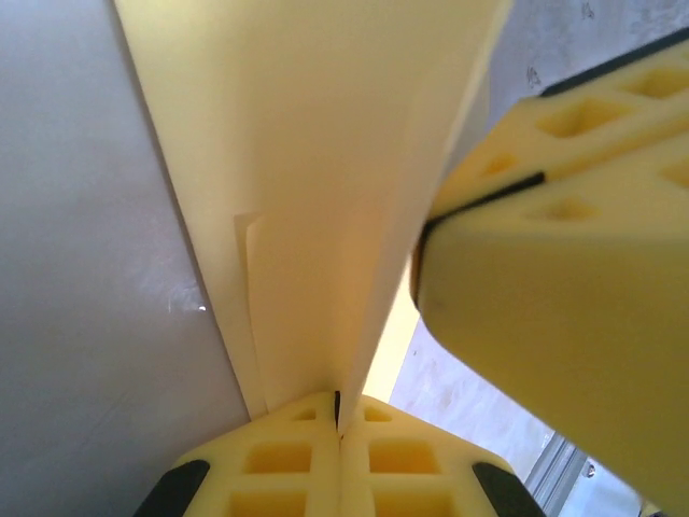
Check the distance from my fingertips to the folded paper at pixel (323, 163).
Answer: 0.055 metres
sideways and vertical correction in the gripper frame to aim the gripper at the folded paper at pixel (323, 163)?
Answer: left by 0.004 metres, up by 0.053 metres
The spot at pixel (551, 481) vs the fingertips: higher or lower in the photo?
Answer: lower
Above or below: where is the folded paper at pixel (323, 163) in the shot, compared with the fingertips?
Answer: above
